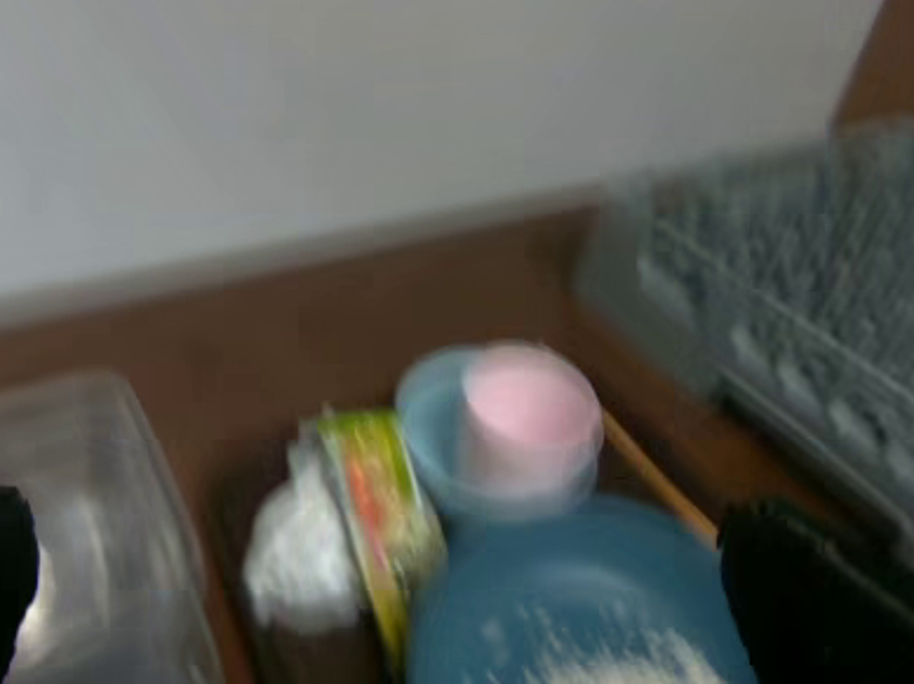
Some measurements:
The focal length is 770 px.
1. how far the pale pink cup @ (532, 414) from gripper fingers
35.3 centimetres
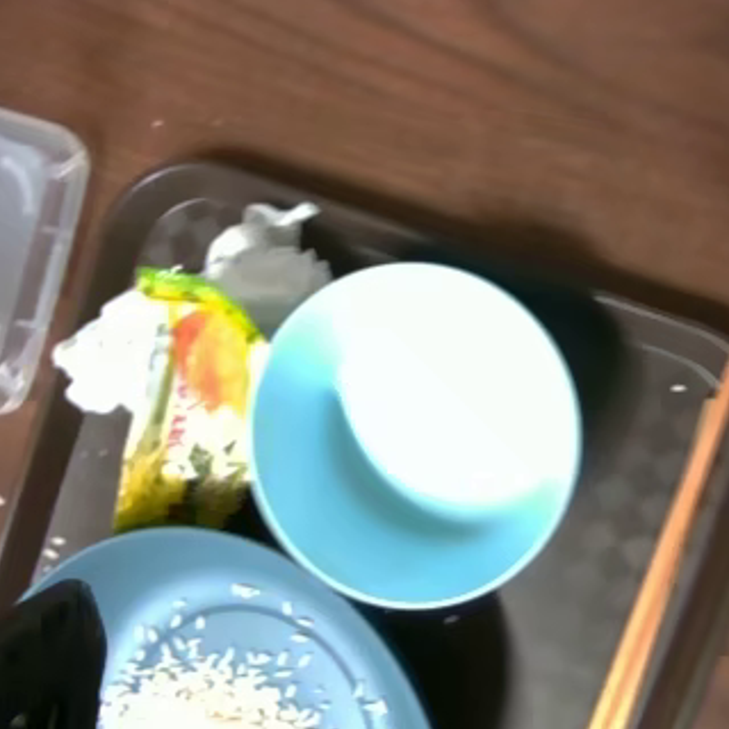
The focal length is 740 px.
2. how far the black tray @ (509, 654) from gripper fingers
21.7 centimetres
